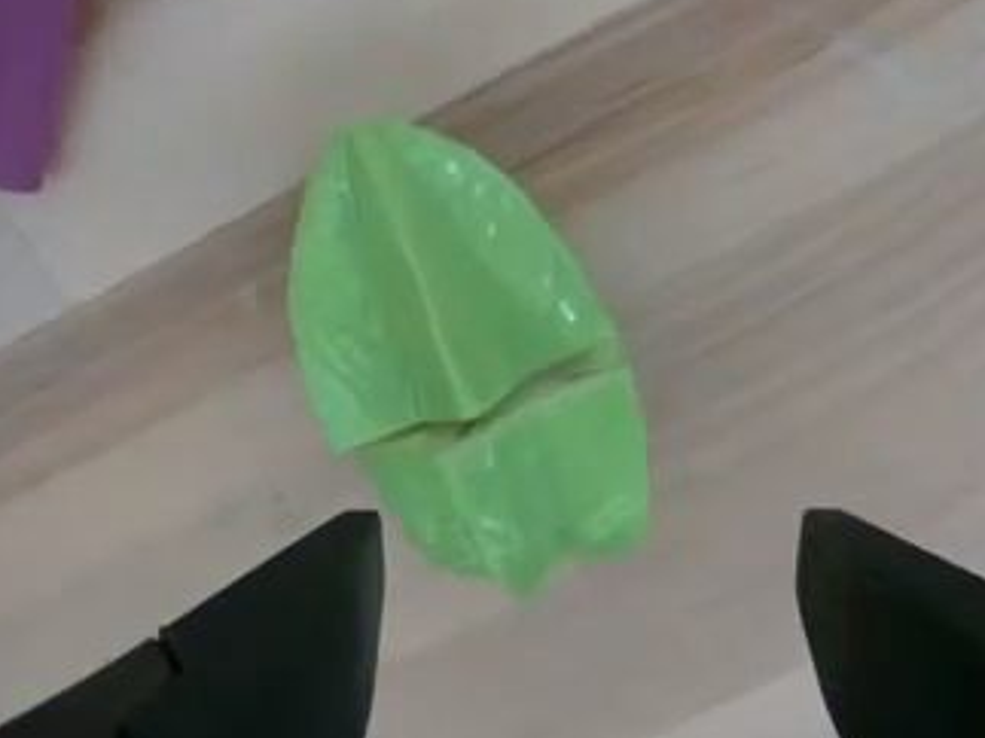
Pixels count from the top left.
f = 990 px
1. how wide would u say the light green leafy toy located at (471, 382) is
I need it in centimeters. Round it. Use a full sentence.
The width of the light green leafy toy located at (471, 382) is 5 cm.
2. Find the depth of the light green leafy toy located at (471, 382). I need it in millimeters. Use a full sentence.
In this image, the depth of the light green leafy toy located at (471, 382) is roughly 142 mm.
